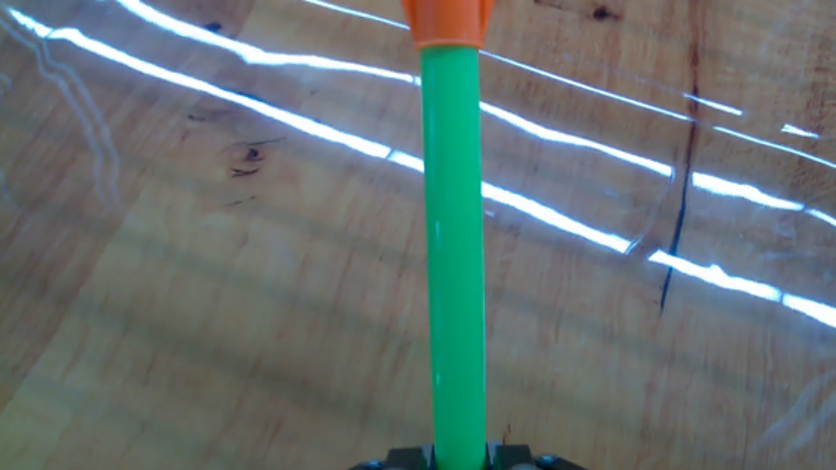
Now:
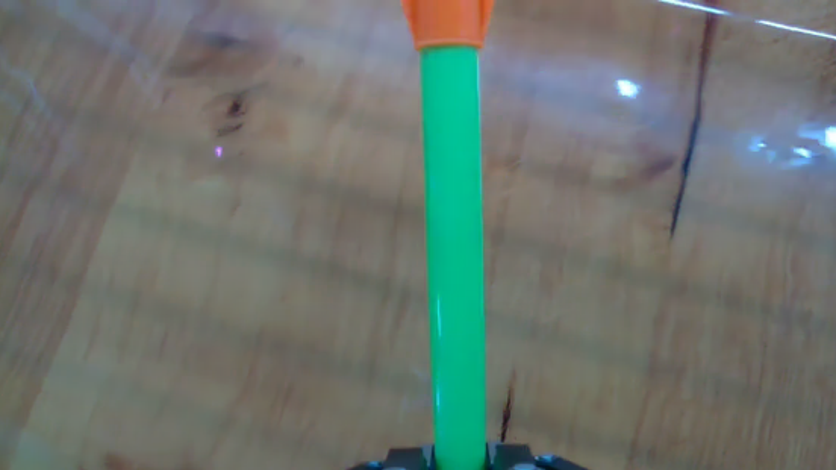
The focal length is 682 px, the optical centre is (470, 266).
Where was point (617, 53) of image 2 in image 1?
[612, 146]
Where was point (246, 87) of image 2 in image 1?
[264, 139]
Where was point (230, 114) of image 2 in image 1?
[247, 160]
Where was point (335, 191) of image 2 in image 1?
[344, 238]
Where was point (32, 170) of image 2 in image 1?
[38, 189]
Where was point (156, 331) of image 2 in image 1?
[143, 356]
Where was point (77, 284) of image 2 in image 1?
[67, 303]
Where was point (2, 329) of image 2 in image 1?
out of view
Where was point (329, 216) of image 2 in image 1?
[335, 260]
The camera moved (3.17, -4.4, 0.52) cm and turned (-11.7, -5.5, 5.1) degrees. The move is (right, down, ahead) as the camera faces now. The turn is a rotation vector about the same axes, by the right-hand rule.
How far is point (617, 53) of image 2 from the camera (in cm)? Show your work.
Match in image 1: (612, 146)
Lens distortion: small
With the camera's turn undone = (612, 146) rotated by (11.7, 5.5, -5.1) degrees = (674, -27)
Shift in y = -27 − 53 = -80 px
Pixels from centre = -27 − 266 = -293 px
Depth = (focal length × move down − pixels from centre × move ahead) ÷ shift = (682 × (-4.4) − (-293) × 0.52) ÷ (-80) = (-3000.8 − (-152.36)) ÷ (-80) = -2848.44 ÷ (-80) = 35.6 cm
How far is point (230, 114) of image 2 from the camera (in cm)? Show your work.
Match in image 1: (247, 160)
Lens distortion: small
With the camera's turn undone = (247, 160) rotated by (11.7, 5.5, -5.1) degrees = (293, 34)
Shift in y = 34 − 114 = -80 px
Pixels from centre = 34 − 266 = -232 px
Depth = (focal length × move down − pixels from centre × move ahead) ÷ shift = (682 × (-4.4) − (-232) × 0.52) ÷ (-80) = (-3000.8 − (-120.64)) ÷ (-80) = -2880.16 ÷ (-80) = 36.0 cm
